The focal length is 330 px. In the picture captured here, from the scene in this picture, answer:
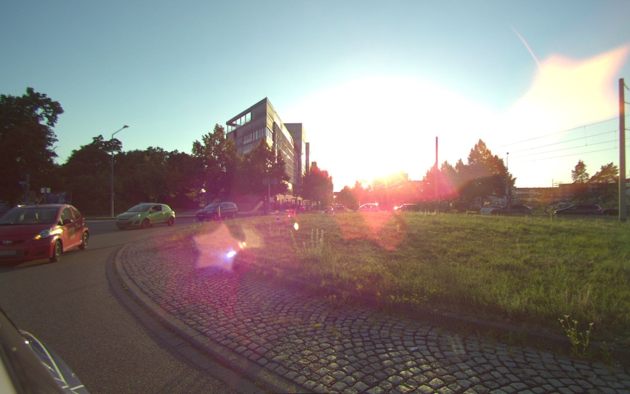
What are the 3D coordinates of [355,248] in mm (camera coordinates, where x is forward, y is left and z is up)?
(8527, -1194, -1321)

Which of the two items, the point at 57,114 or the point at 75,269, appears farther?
the point at 57,114

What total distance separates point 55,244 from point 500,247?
1136cm

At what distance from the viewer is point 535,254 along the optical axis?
6939mm

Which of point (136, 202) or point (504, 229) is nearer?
point (504, 229)

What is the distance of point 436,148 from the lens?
36627mm

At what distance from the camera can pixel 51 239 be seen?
8343mm

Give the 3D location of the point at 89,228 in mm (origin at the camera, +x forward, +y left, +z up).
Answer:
(10955, 7381, -1064)

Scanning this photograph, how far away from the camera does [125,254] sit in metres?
9.17

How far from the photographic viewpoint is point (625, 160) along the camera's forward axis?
19.4 metres

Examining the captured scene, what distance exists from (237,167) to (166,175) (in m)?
9.47

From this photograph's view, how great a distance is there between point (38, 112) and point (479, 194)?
75722mm

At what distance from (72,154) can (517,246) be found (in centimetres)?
7340

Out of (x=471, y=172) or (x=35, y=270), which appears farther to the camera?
(x=471, y=172)

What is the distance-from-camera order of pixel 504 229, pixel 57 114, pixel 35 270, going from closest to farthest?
pixel 35 270 < pixel 504 229 < pixel 57 114

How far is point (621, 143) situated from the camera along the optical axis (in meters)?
19.6

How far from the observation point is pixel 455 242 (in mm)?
9076

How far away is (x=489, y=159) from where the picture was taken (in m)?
66.5

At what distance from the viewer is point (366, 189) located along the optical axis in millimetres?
79159

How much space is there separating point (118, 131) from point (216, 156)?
13.4m

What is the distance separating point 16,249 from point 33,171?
132 ft

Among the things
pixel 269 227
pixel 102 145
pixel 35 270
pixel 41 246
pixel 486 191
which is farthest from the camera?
pixel 102 145

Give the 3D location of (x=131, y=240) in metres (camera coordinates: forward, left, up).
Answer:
(13.42, 7.34, -1.76)
